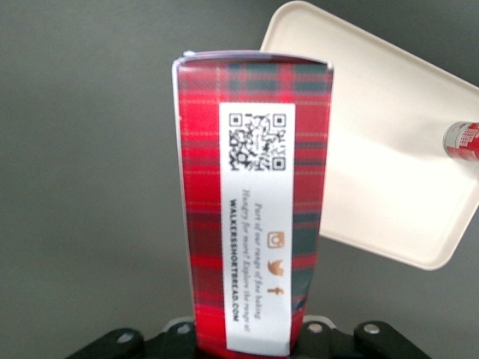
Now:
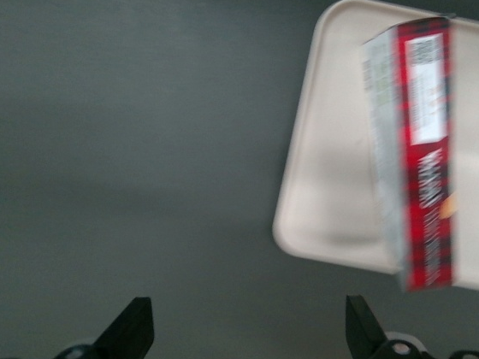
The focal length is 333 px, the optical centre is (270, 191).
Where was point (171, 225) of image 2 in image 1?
[111, 165]
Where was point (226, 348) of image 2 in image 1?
[144, 292]
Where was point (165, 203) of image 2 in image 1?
[109, 144]
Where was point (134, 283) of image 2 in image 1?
[62, 218]
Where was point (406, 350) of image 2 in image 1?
on the gripper
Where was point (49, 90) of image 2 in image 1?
[8, 13]
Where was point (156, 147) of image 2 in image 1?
[109, 90]
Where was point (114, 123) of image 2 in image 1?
[72, 60]
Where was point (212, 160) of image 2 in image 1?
[160, 111]
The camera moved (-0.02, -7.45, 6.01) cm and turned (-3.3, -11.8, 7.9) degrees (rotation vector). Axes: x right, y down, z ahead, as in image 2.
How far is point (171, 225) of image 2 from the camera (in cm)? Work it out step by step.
Match in image 1: (111, 165)
Lens distortion: small
With the camera's turn undone = (111, 165) rotated by (3.3, 11.8, -7.9) degrees = (185, 164)
Disparity in y = 164 - 225 = -61 px
Pixels from centre = 164 - 191 = -27 px
Depth = (focal length * move down - pixels from centre * move ahead) / disparity = (333 * (-7.45) - (-27) * 6.01) / (-61) = (-2480.85 - (-162.27)) / (-61) = -2318.58 / (-61) = 38.0 cm
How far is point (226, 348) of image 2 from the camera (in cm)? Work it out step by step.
Match in image 1: (144, 292)
Lens distortion: small
With the camera's turn undone = (144, 292) rotated by (3.3, 11.8, -7.9) degrees = (231, 278)
Disparity in y = 278 - 348 = -70 px
Pixels from centre = 278 - 191 = 87 px
Depth = (focal length * move down - pixels from centre * move ahead) / disparity = (333 * (-7.45) - 87 * 6.01) / (-70) = (-2480.85 - 522.87) / (-70) = -3003.72 / (-70) = 42.9 cm
